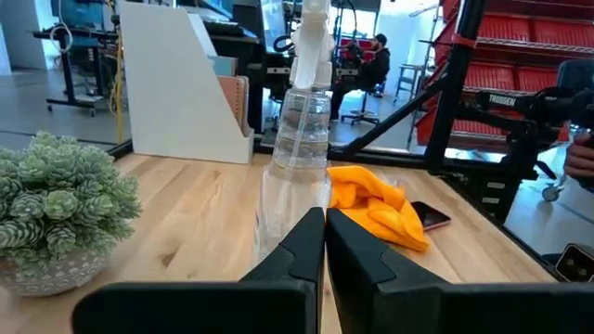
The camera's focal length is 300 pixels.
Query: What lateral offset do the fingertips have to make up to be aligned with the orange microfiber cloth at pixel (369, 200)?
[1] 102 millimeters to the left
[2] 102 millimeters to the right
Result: 2
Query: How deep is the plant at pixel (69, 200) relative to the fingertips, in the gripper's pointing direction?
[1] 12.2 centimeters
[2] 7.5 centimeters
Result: 1
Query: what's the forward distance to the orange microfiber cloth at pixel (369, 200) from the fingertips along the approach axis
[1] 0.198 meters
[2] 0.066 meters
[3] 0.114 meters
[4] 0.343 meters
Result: 4
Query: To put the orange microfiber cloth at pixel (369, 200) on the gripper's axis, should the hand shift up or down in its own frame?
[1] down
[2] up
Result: 1
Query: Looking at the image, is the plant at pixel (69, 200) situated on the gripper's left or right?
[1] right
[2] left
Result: 2
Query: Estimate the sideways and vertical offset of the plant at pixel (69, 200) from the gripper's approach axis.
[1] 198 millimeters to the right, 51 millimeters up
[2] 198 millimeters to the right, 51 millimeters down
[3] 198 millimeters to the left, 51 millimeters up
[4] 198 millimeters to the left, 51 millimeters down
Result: 4
